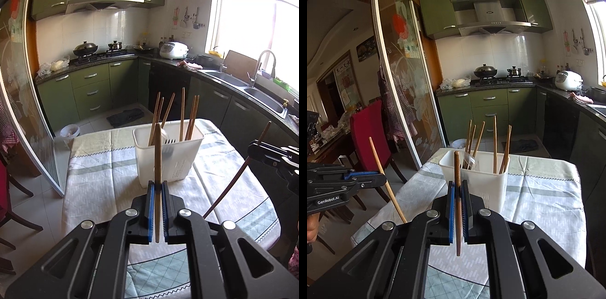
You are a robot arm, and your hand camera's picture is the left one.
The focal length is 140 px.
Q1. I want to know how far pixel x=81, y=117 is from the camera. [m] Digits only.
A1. 1.663

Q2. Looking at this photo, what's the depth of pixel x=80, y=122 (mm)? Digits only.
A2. 1701

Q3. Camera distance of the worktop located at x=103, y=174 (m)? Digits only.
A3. 0.394

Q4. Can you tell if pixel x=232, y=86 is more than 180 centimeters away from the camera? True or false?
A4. False

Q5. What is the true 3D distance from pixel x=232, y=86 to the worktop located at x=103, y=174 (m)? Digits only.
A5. 1.012

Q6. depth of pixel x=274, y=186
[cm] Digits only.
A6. 70.4

